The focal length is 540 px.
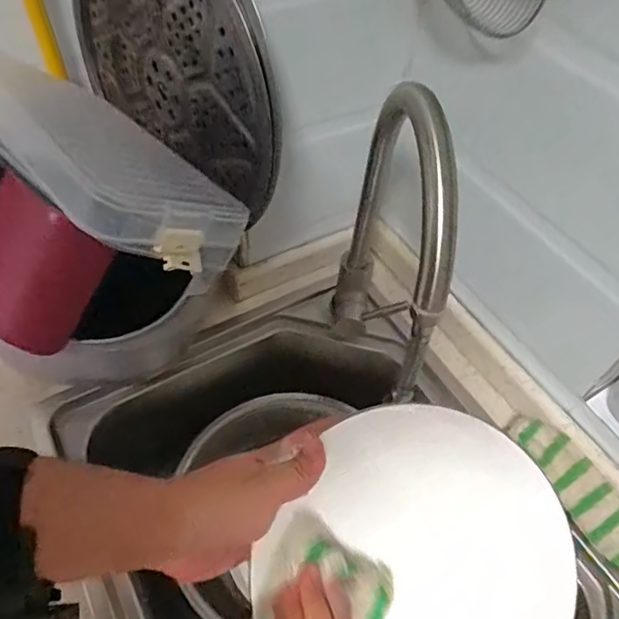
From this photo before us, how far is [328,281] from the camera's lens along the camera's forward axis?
74.1 centimetres

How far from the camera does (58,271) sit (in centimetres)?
48.7

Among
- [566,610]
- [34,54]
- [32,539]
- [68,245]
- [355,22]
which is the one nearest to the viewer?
[32,539]

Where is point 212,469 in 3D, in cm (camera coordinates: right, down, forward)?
(-6.0, 10.0, 33.9)

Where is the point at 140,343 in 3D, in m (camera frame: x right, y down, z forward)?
(-0.170, 0.034, 0.543)

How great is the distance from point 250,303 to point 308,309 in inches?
3.09

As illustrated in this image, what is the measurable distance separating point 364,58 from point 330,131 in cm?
8.4

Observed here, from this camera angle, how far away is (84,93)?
62.4 centimetres

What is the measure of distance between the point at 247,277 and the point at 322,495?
0.393m

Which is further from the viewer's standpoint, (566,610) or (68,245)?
(68,245)

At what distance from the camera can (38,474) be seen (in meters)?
0.317

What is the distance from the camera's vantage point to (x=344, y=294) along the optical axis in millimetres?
654

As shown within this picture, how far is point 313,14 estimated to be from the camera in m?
0.504

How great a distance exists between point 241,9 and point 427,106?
0.576ft

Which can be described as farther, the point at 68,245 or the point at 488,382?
the point at 488,382

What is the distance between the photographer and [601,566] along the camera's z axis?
20.88 inches

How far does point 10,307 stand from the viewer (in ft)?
1.626

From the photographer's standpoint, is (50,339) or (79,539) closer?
(79,539)

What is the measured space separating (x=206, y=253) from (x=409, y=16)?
0.314 m

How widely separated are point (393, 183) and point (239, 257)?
22.9cm

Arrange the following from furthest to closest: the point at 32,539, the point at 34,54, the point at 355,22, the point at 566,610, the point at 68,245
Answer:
the point at 34,54
the point at 355,22
the point at 68,245
the point at 566,610
the point at 32,539

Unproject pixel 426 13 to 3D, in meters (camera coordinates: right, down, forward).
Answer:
(0.118, -0.299, 0.547)

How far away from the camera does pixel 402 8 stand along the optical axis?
537 millimetres
